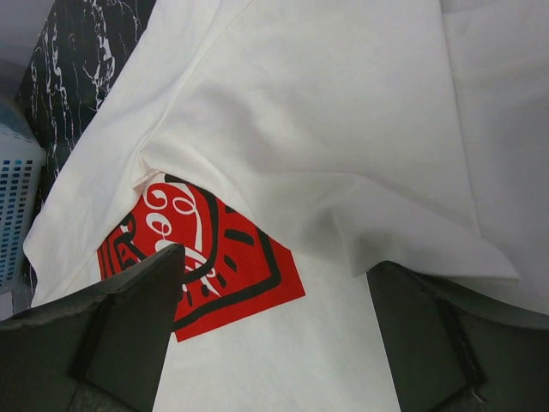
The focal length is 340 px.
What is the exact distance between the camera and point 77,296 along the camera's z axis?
9.1cm

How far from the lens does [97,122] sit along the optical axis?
342 mm

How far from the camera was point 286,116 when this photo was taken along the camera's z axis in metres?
0.181

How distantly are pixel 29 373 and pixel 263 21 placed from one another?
19.6 centimetres

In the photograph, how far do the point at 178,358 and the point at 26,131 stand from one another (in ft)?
1.482

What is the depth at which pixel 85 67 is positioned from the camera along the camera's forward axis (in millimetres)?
393

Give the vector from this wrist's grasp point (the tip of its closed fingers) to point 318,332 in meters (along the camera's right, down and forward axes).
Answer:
(0.023, 0.043, 0.022)

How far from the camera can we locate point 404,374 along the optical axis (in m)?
0.108

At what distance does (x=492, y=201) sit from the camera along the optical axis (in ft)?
0.396

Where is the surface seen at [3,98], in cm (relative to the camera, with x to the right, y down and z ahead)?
(-45.4, -18.4, 54.8)

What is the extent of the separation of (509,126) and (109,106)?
12.99 inches

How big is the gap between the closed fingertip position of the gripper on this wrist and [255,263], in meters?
0.054

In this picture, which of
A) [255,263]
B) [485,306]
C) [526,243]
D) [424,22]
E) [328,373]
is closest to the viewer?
[485,306]

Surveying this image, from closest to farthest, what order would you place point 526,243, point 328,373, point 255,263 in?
point 526,243 < point 328,373 < point 255,263

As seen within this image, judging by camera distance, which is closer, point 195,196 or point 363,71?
point 363,71

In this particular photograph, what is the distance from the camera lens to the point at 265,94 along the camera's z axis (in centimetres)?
19.1

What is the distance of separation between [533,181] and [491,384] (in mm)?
79

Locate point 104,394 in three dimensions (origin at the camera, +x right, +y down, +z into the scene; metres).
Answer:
(-0.043, 0.046, 0.082)

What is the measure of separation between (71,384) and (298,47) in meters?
0.172

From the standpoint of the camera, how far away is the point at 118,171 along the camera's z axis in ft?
1.055

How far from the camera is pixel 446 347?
8.1cm

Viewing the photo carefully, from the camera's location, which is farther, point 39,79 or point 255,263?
point 39,79

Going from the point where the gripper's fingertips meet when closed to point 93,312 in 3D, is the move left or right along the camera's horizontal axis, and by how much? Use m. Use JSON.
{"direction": "left", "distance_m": 0.042}

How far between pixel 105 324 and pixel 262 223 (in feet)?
0.345

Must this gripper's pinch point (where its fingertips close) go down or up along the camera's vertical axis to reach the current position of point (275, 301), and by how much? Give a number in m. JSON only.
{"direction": "down", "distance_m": 0.033}

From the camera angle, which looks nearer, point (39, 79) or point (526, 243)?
point (526, 243)

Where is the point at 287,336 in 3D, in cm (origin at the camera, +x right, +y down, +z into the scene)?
(0.5, 6.9, 18.4)
